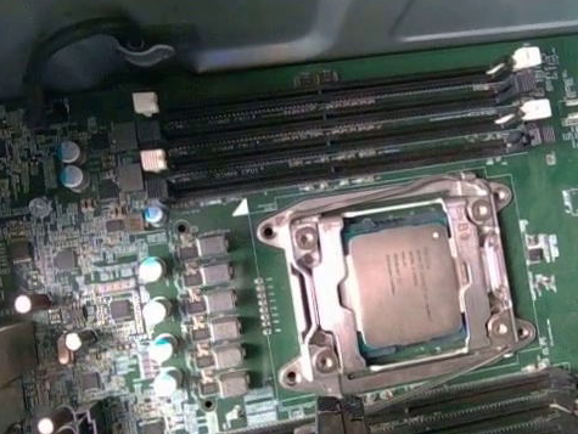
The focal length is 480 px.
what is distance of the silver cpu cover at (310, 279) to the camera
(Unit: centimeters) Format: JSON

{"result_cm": 17.9}

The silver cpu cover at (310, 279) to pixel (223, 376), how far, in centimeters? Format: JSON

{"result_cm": 4.8}

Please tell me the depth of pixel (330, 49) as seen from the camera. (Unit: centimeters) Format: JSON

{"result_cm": 18.5}

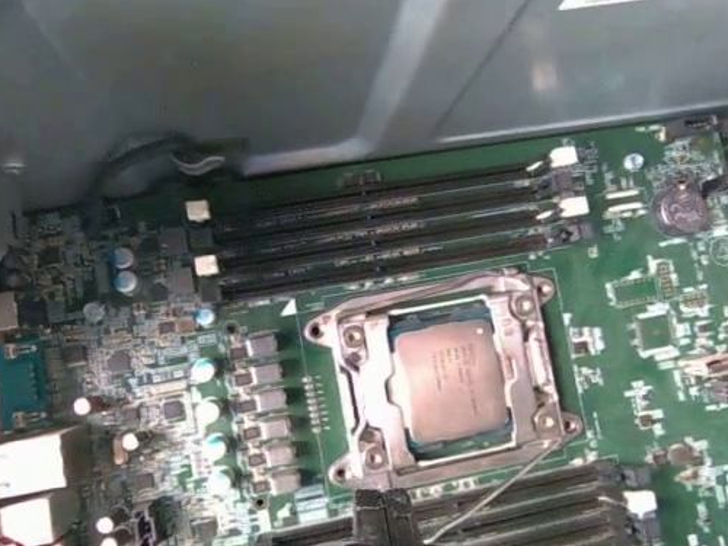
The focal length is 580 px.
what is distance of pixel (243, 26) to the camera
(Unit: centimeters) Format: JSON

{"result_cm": 13.1}

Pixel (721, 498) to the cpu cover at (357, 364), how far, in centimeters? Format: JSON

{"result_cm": 16.2}

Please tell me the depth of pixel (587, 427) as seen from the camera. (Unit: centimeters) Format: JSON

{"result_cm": 23.5}

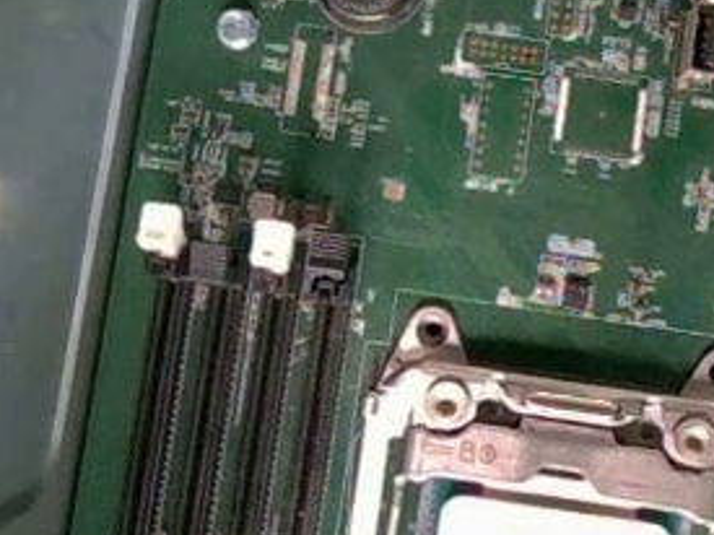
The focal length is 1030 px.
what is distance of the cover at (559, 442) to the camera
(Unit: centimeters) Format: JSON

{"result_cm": 18.9}

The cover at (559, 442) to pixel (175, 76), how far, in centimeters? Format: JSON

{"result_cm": 10.2}

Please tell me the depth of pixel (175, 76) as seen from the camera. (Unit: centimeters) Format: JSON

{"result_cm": 20.4}

